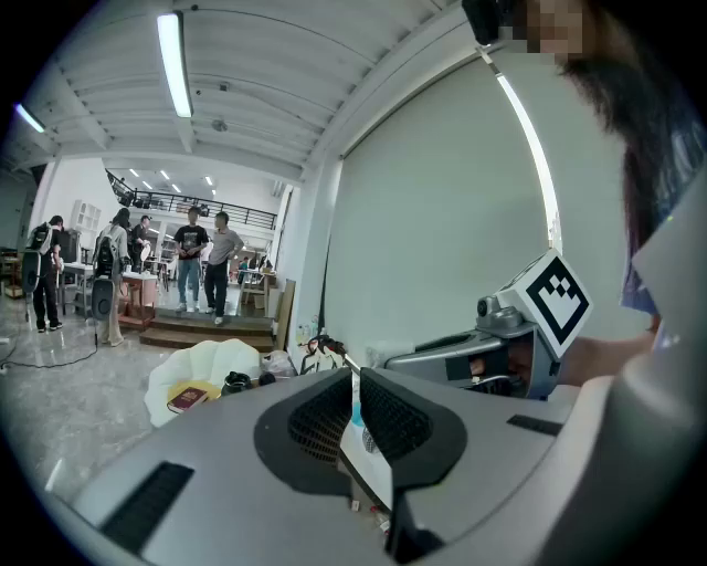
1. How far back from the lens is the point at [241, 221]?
20.3ft
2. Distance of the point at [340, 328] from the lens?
4.5ft
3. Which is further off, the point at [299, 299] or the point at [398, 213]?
The point at [299, 299]
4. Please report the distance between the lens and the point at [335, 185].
5.7ft
